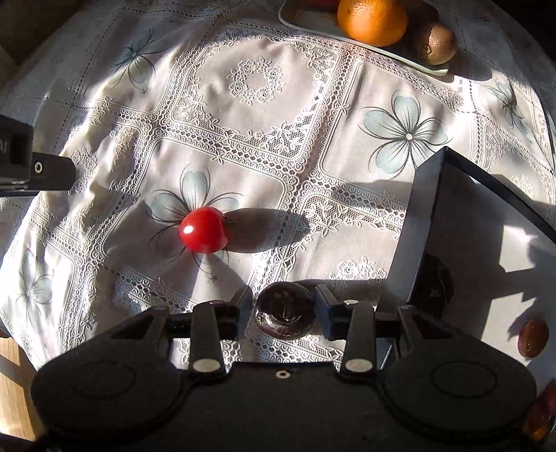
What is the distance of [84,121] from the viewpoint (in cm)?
17.9

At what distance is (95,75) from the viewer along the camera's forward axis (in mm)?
179

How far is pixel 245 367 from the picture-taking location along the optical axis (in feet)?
0.191

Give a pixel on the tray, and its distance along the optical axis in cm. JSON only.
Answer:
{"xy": [313, 24], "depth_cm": 19.3}

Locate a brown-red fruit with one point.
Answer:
(533, 339)

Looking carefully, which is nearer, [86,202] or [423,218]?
[423,218]

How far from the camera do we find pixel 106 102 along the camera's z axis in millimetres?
175

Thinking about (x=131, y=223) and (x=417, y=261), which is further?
(x=131, y=223)

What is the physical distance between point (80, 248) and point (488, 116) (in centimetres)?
36.8

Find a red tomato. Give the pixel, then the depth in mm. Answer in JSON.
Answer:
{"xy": [203, 229], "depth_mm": 162}

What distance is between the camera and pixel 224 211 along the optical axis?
18.7 cm

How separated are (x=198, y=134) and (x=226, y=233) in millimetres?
81

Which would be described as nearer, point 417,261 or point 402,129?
point 417,261

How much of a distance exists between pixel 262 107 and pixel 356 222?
112mm

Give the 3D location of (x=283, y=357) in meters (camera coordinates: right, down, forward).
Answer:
(0.000, 0.087, 0.160)

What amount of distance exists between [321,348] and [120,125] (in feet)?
0.795

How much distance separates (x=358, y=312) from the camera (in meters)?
0.087

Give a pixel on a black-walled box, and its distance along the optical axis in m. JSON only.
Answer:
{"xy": [420, 222], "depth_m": 0.130}

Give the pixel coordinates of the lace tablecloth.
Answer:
(278, 115)

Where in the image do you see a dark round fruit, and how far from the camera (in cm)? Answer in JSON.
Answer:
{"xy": [285, 313], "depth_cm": 12.6}

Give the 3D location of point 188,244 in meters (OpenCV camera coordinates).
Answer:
(-0.064, 0.011, 0.165)

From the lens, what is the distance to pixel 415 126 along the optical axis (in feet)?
0.574

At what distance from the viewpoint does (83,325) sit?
13.8cm
